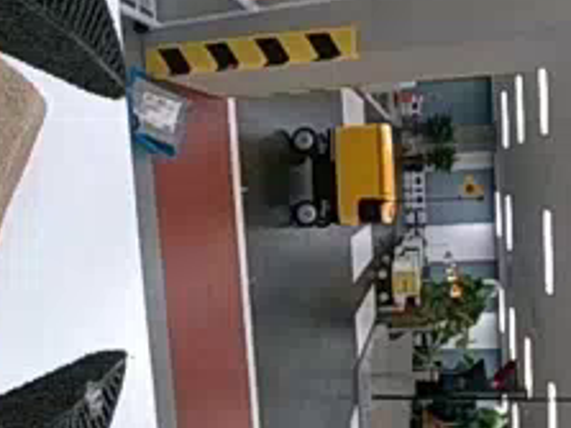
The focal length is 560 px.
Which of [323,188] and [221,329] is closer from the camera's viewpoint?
[221,329]

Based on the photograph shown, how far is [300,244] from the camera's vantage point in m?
4.45

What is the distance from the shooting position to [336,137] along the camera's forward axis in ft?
13.28

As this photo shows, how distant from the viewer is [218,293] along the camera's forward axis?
2797mm

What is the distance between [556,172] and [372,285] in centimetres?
315.8

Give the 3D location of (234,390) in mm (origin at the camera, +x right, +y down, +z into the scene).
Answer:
(-260, 925, 2921)

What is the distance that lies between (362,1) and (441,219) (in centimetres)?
990.1

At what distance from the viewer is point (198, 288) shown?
258.1cm

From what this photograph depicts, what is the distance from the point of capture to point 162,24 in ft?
6.84

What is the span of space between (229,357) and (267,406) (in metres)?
0.74

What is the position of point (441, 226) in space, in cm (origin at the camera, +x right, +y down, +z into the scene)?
(326.3, 26.7, 1129.1)

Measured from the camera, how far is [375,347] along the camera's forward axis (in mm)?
7818

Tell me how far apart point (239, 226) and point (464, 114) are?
9177mm

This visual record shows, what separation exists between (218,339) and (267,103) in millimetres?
1707

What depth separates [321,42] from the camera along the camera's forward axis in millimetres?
1963

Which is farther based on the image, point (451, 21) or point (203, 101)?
point (203, 101)

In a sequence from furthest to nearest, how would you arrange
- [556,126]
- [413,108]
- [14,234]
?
[413,108]
[556,126]
[14,234]

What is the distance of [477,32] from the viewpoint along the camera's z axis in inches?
71.53

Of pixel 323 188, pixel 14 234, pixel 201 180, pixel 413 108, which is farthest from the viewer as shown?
pixel 413 108

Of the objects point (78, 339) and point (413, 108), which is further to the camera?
point (413, 108)

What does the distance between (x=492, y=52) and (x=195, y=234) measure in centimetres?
148.2

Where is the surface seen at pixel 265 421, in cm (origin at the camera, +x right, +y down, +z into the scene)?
(-11.8, 126.4, 337.9)

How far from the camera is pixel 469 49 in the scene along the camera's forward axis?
2024mm
